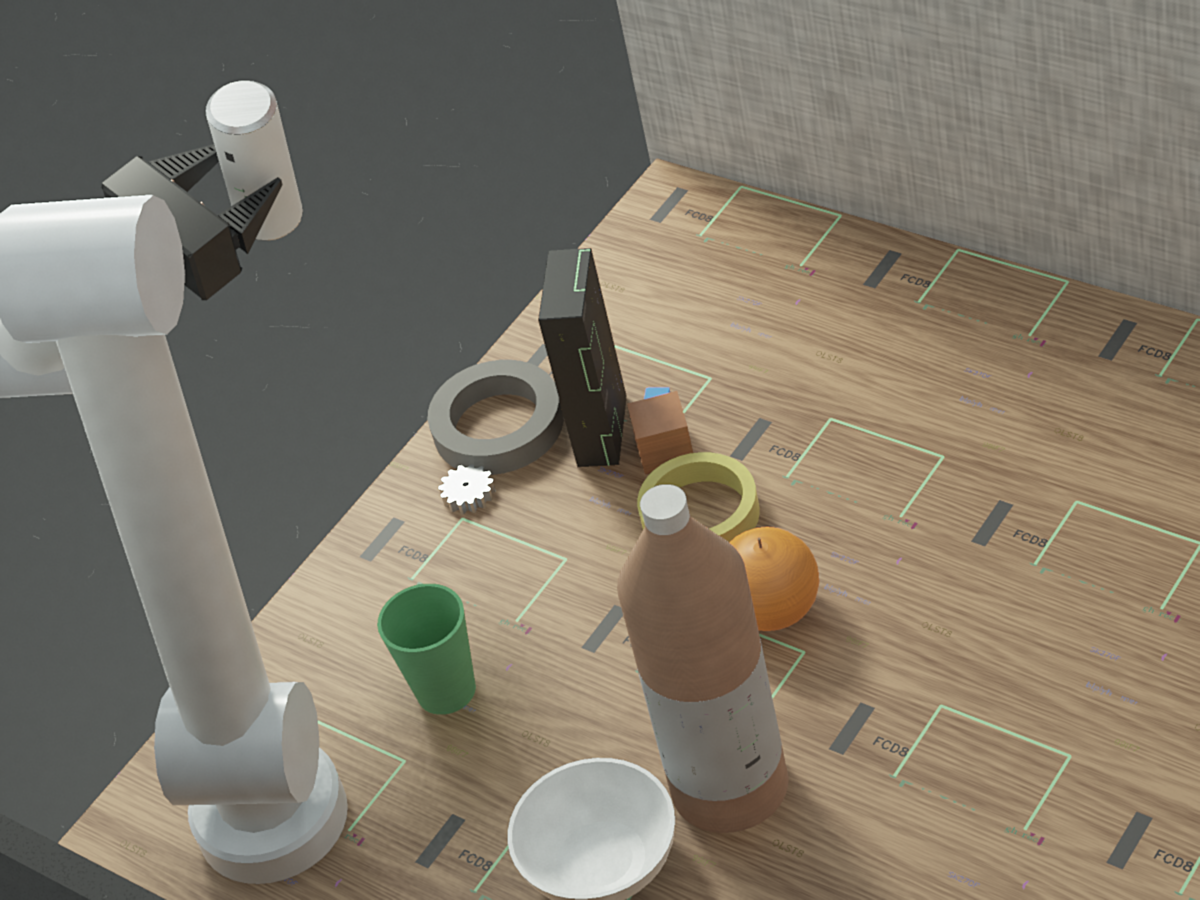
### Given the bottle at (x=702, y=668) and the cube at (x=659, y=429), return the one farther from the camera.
The cube.

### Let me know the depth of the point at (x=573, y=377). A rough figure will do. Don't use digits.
Two hundred six centimetres.

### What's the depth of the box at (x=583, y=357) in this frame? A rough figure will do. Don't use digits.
Two hundred five centimetres.

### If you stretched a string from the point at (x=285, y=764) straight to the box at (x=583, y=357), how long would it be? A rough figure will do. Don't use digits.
Forty-three centimetres.

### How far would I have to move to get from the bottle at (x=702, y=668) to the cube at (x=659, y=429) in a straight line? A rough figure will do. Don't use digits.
Forty centimetres.

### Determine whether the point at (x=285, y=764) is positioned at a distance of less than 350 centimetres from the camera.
Yes.

